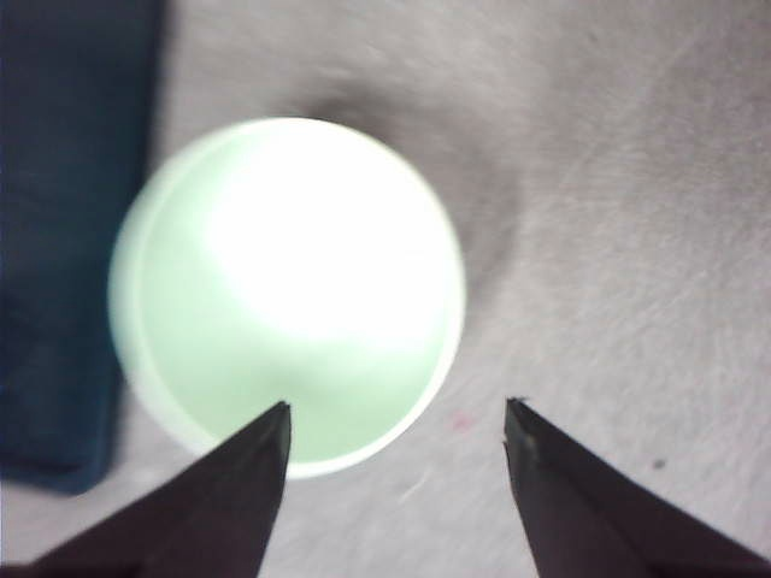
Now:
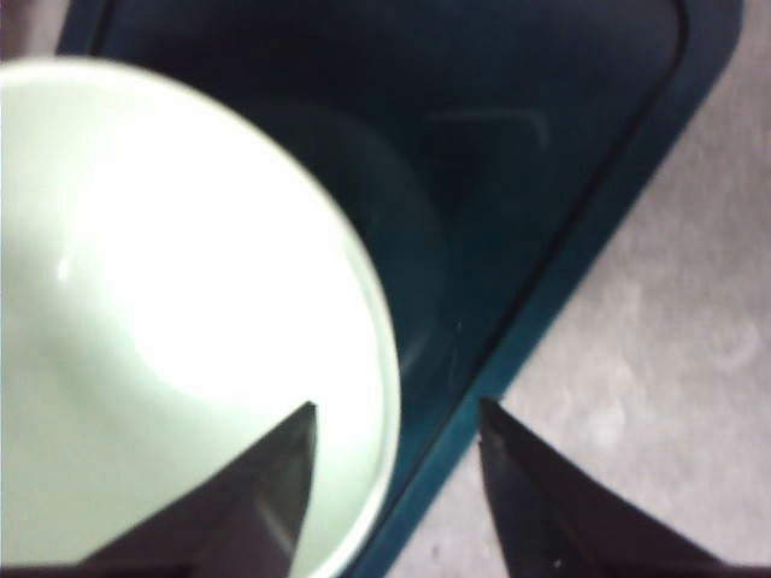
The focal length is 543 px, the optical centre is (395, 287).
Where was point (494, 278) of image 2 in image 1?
[98, 160]
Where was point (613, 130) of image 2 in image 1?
[118, 59]
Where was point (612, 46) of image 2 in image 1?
[100, 22]
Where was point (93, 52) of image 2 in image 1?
out of view
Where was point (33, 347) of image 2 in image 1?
out of view
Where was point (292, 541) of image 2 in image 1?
on the gripper
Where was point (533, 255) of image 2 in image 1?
[111, 139]
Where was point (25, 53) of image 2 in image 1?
out of view
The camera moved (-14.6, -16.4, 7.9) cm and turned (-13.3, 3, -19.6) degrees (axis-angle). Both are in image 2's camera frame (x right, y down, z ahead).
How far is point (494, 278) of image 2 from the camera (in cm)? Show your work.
Same point in image 1: (98, 160)
Lens distortion: small
With the camera's turn undone = (98, 160) rotated by (13.3, -3, 19.6) degrees = (117, -103)
Shift in y = -103 - 278 = -381 px
Pixels from centre = -103 - 287 = -390 px
Depth = (focal length · move down - pixels from centre · move ahead) / shift = (543 · (-16.4) - (-390) · 7.9) / (-381) = (-8905.2 - (-3081)) / (-381) = -5824.2 / (-381) = 15.3 cm
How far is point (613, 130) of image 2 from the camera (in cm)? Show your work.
Same point in image 1: (118, 59)
Lens distortion: small
With the camera's turn undone = (118, 59) rotated by (13.3, -3, 19.6) degrees = (168, -224)
Shift in x = 168 - 613 = -445 px
Pixels from centre = 168 - 395 = -227 px
Depth = (focal length · move right - pixels from centre · move ahead) / shift = (543 · (-14.6) - (-227) · 7.9) / (-445) = (-7927.8 - (-1793.3)) / (-445) = -6134.5 / (-445) = 13.8 cm
